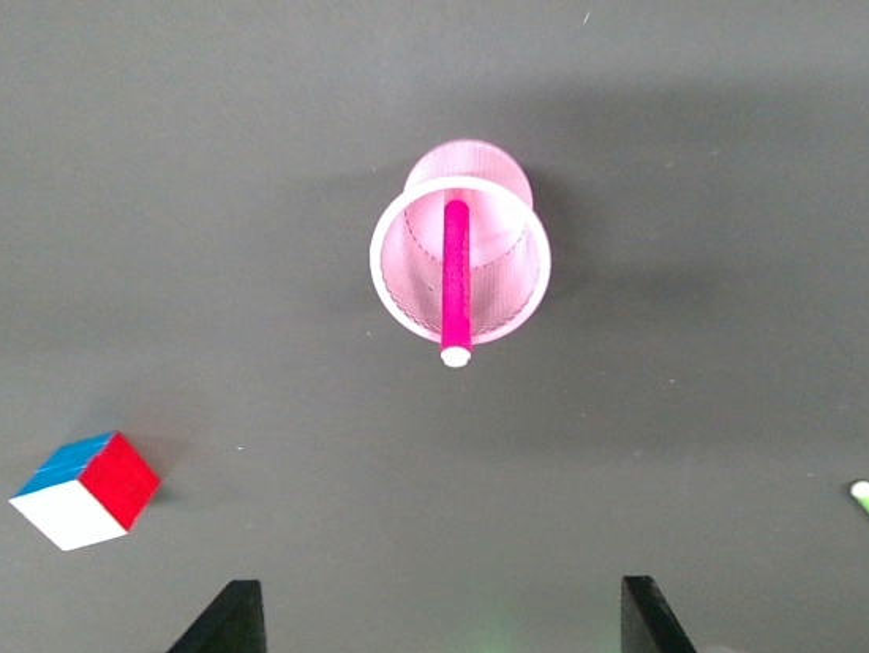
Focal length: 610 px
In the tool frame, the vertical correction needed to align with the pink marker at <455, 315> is 8 centimetres up.
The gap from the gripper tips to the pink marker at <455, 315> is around 18 centimetres.
